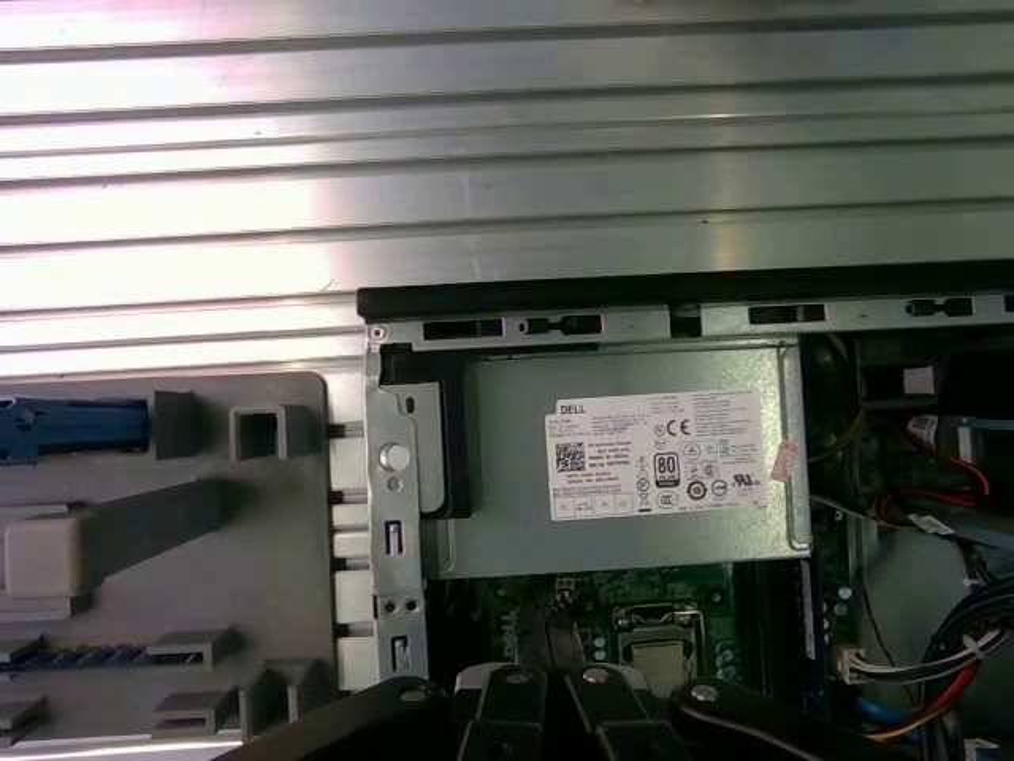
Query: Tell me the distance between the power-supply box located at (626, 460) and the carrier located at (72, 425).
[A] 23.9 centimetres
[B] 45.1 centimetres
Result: A
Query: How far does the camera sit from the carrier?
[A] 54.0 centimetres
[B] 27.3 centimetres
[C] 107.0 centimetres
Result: B
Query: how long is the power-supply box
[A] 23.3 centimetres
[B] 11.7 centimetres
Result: B
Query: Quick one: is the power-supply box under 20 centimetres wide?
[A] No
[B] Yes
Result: B
